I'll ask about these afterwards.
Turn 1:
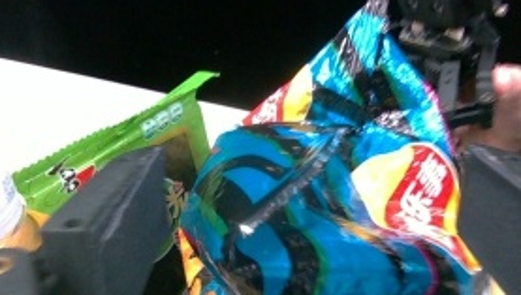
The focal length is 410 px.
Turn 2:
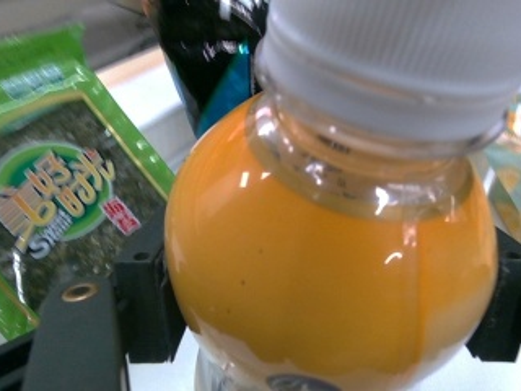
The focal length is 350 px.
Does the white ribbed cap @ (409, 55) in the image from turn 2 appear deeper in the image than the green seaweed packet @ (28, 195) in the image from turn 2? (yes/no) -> No
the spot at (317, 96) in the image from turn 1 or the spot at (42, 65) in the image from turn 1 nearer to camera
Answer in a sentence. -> Depth-wise, of the spot at (317, 96) in the image from turn 1 and the spot at (42, 65) in the image from turn 1, the nearer is the spot at (317, 96) in the image from turn 1.
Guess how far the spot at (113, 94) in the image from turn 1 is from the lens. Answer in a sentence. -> The spot at (113, 94) in the image from turn 1 has a depth from the camera of 48.1 centimetres.
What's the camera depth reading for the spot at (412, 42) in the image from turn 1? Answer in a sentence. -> The spot at (412, 42) in the image from turn 1 lies at roughly 27.4 centimetres from the camera.
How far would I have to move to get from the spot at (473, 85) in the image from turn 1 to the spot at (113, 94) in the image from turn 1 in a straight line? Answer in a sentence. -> The segment joining the spot at (473, 85) in the image from turn 1 and the spot at (113, 94) in the image from turn 1 has a length of 38.2 centimetres.
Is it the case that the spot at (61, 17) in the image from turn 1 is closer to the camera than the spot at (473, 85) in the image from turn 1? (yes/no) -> No
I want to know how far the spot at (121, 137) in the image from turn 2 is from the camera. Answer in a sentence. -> Along the camera's viewing axis, the spot at (121, 137) in the image from turn 2 is 20.0 centimetres out.
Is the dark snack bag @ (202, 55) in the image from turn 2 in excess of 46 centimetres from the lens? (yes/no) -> No
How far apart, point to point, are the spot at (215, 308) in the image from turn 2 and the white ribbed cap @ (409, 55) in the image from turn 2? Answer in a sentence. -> The spot at (215, 308) in the image from turn 2 and the white ribbed cap @ (409, 55) in the image from turn 2 are 5.0 centimetres apart.
